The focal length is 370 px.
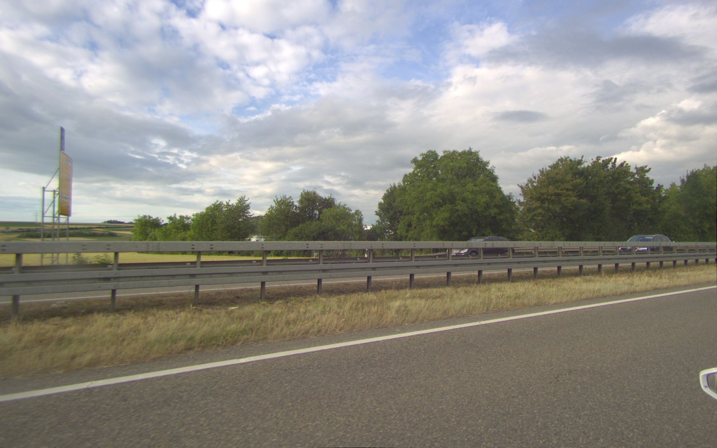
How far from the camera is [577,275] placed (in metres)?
12.0

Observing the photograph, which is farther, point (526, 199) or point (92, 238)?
point (526, 199)

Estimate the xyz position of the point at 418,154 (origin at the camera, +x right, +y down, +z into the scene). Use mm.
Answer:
(6052, -7451, 39212)

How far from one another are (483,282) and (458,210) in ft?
80.8

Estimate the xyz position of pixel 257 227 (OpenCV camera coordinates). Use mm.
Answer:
(-20658, 61, 72849)

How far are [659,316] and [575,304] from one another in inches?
51.3

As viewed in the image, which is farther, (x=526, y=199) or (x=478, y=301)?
(x=526, y=199)

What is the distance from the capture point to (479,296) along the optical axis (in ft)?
25.2

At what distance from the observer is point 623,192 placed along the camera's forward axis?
3733cm

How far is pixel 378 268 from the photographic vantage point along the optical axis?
887 cm

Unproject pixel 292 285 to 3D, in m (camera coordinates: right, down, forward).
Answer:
(-1.70, 1.39, 9.02)

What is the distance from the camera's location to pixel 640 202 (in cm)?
3724

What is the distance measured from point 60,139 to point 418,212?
29.5 metres

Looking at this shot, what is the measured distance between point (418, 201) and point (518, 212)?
907 centimetres

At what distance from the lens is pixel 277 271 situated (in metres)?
7.65

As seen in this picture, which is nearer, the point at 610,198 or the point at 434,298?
the point at 434,298

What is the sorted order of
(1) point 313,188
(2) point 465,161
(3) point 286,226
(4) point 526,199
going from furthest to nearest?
(1) point 313,188 > (3) point 286,226 > (2) point 465,161 > (4) point 526,199

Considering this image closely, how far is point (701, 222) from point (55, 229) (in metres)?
66.6

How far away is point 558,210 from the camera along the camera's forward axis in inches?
1311

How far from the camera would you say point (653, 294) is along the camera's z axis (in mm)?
8746

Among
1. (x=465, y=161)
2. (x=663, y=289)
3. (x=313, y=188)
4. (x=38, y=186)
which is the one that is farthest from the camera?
(x=313, y=188)

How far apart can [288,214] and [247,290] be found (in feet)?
204

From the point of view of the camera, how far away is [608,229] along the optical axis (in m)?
38.3
